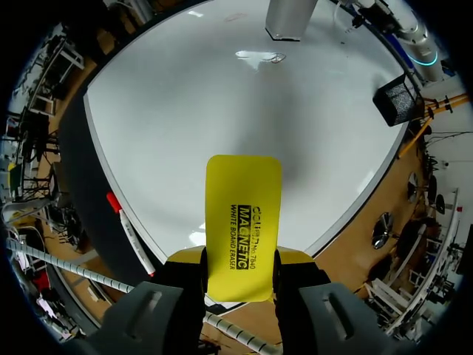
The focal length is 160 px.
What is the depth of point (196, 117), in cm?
19.6
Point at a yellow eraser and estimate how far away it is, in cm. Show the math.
Position in the image: (242, 183)
Endpoints: (205, 228), (277, 228)
Size in pixels = 277 − 205 = 72 px
True size ≈ 4.4 cm
Depth = focal length × true size / size in pixels = 160 × 4.4 / 72 = 9.8 cm
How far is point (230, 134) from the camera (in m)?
0.196
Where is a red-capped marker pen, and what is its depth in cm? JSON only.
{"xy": [145, 262], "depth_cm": 19.3}
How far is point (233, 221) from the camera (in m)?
0.089
